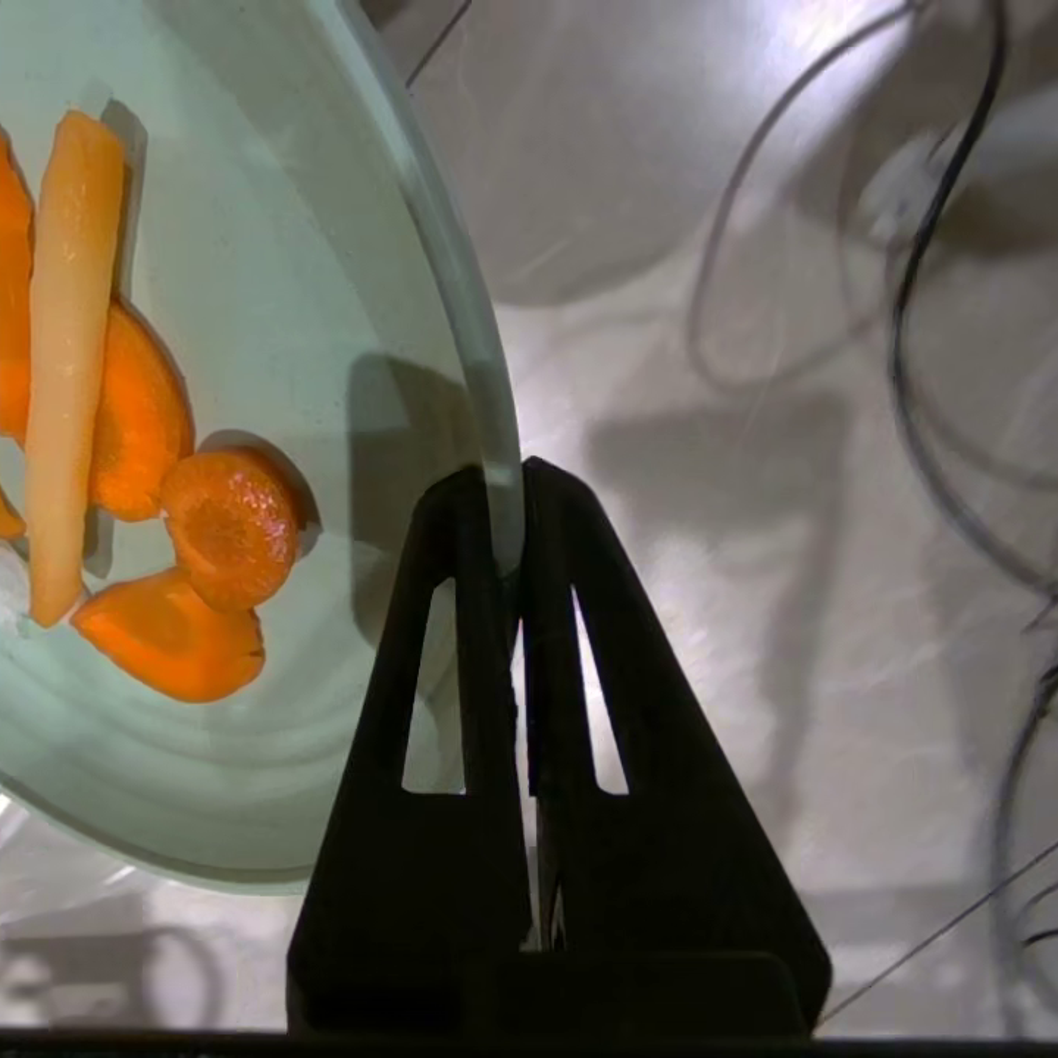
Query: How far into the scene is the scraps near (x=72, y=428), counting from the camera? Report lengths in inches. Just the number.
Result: 6.0
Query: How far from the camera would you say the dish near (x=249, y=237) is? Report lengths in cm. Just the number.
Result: 13.6
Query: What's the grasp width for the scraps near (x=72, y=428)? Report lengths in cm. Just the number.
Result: 1.1
